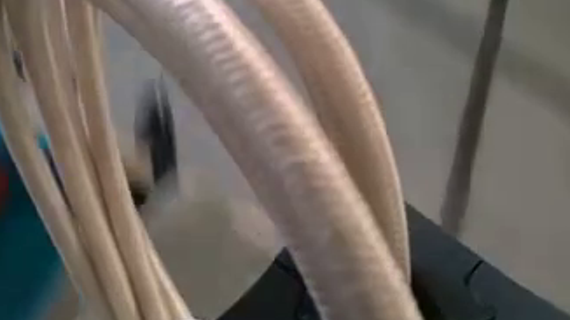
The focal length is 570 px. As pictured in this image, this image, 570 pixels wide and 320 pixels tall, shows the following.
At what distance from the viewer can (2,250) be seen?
1.185 feet

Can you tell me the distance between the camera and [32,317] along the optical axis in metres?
0.344

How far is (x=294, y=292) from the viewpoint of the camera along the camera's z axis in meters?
0.067

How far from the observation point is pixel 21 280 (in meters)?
0.358

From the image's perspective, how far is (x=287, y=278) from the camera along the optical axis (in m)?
0.071

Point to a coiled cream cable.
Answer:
(252,114)

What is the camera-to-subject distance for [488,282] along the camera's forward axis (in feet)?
0.227

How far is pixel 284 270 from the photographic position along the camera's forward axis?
7.3 centimetres
